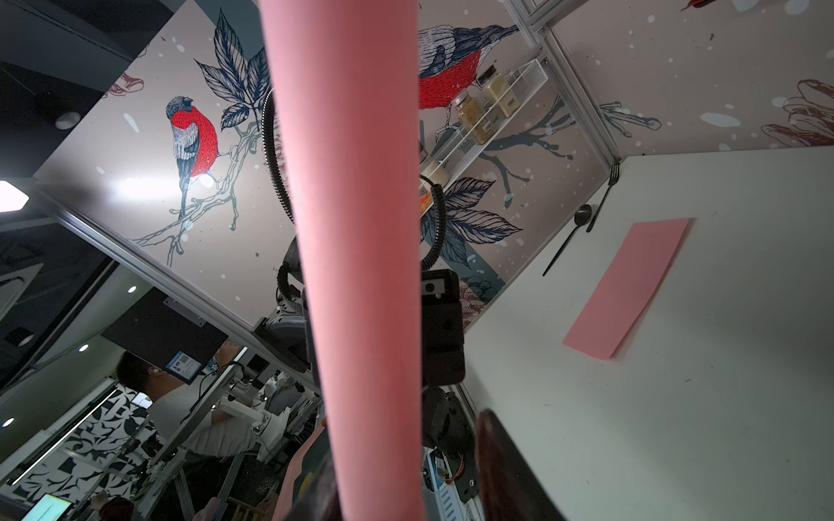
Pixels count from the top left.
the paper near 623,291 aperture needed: 9.4 cm
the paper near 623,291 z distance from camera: 54.8 cm
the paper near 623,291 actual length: 30.1 cm
